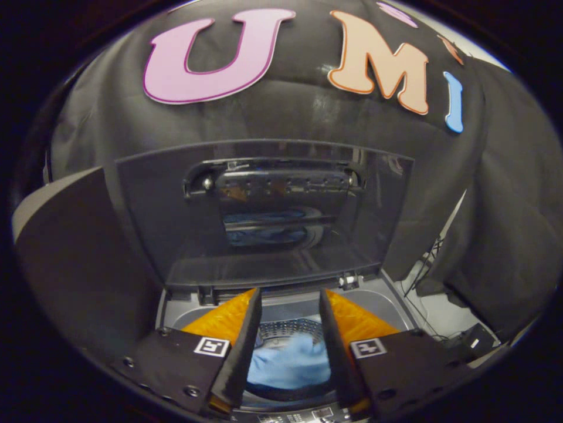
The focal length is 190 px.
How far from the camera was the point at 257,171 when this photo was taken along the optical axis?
0.182 meters

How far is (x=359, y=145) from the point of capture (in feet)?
1.268

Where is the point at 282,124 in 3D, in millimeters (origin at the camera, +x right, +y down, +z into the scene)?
(0, -194, 341)

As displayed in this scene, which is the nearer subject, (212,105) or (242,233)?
(242,233)

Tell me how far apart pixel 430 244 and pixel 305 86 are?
876 mm

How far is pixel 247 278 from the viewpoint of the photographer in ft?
0.869

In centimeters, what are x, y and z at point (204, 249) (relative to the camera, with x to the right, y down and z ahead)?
(-9.7, 5.3, 22.4)

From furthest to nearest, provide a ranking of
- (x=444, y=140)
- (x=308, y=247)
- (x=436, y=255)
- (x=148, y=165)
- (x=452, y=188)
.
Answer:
(x=436, y=255)
(x=452, y=188)
(x=444, y=140)
(x=308, y=247)
(x=148, y=165)

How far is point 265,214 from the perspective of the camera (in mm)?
213

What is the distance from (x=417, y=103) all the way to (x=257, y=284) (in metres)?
0.592

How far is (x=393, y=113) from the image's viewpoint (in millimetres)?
342

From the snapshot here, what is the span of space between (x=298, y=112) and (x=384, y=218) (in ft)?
0.898

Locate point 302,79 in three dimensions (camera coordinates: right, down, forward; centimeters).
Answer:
(3.3, -29.4, 28.4)

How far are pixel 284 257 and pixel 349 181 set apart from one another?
0.469 feet

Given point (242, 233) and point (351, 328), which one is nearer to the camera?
point (351, 328)

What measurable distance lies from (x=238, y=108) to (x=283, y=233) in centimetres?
27.8

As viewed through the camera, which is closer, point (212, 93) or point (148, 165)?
point (148, 165)

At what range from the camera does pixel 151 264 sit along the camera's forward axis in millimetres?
215

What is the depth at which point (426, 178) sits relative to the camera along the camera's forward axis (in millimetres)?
465

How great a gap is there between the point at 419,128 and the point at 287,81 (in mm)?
368

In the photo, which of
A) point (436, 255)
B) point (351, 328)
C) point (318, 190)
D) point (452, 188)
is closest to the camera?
point (351, 328)

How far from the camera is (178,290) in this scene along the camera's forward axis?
244 millimetres

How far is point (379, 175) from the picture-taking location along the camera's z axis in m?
0.207
